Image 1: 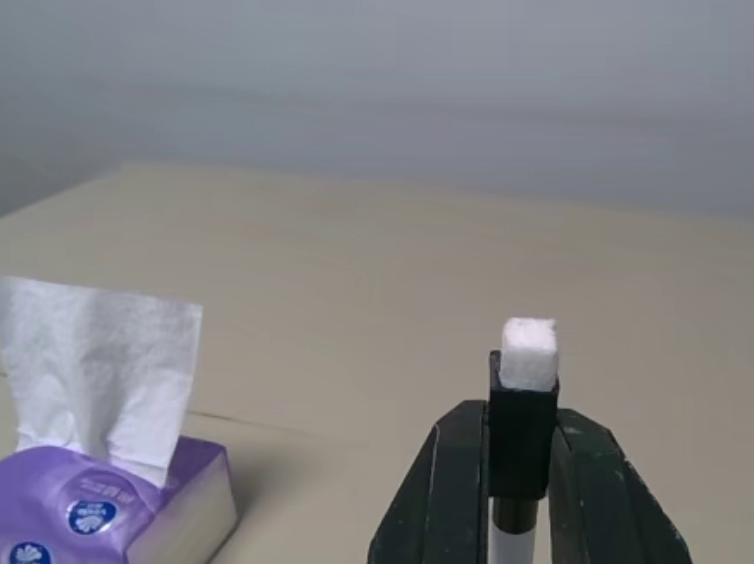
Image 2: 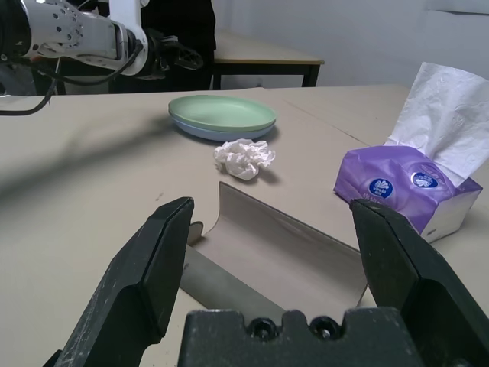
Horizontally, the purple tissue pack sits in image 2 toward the right.
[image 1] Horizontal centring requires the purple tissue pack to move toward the right.
